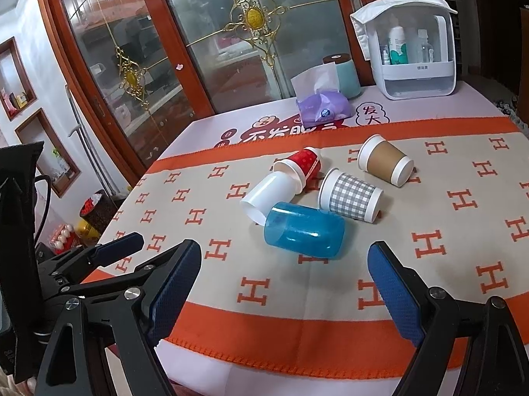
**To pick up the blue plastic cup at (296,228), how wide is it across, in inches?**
My estimate is 3 inches.

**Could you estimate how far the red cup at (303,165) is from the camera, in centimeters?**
Estimated at 44 centimeters.

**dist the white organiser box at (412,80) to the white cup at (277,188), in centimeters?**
Roughly 53 centimeters in a straight line.

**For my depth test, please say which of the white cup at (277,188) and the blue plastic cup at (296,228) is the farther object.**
I think the white cup.

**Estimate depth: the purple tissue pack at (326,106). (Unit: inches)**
About 24 inches from the camera.

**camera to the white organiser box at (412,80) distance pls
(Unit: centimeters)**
It's roughly 59 centimeters from the lens.

